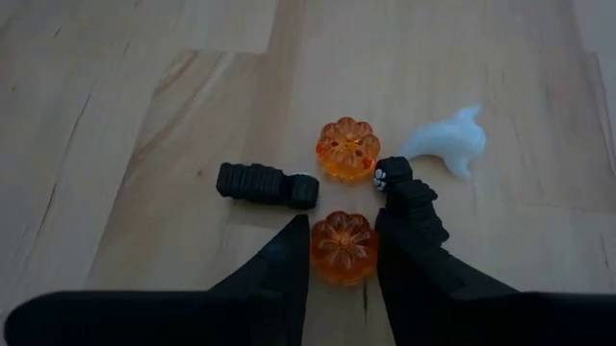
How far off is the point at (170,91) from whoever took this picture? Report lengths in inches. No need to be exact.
5

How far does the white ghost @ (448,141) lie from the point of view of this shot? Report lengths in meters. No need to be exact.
0.11

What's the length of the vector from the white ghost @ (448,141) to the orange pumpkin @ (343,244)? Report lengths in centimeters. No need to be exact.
5

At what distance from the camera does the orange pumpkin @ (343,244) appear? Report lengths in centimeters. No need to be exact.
10

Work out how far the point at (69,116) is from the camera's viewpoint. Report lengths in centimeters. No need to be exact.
13

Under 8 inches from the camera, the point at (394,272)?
yes

